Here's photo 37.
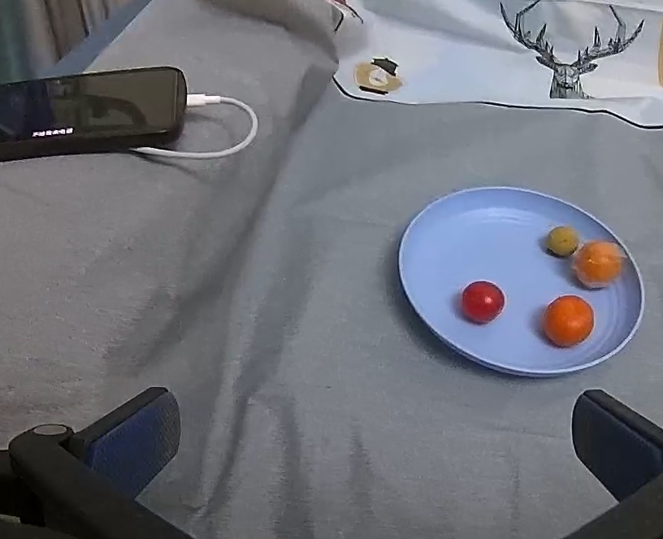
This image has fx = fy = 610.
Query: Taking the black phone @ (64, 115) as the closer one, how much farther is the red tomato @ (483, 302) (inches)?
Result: About 3.2 inches.
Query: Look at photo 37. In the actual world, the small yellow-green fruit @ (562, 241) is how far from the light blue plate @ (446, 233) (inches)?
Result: Straight line: 3.8 inches.
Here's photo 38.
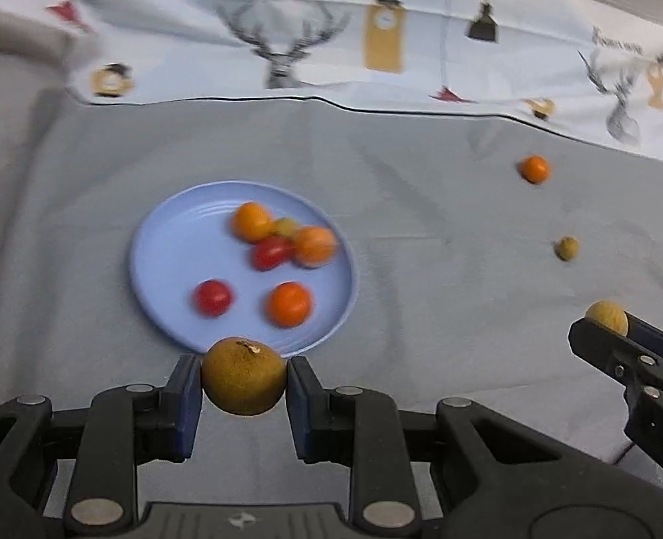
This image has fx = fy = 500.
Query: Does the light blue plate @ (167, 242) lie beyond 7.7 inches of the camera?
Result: Yes
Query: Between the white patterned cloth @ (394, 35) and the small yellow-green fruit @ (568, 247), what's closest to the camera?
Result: The small yellow-green fruit sits closer.
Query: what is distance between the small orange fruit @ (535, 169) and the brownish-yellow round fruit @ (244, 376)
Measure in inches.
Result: Somewhere around 23.3 inches.
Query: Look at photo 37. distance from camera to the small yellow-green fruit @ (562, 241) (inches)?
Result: About 18.7 inches from the camera.
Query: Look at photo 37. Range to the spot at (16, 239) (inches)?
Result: It's roughly 11.3 inches from the lens.
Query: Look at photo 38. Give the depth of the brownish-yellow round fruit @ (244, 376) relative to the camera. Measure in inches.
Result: That's 5.0 inches.
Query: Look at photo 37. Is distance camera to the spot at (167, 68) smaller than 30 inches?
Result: Yes
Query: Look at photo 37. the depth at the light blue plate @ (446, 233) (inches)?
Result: It's about 19.3 inches away.
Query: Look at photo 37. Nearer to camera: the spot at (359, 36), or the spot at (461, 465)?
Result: Should be the spot at (461, 465).
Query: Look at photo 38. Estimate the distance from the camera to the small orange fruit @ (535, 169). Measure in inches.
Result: 24.2 inches or so.
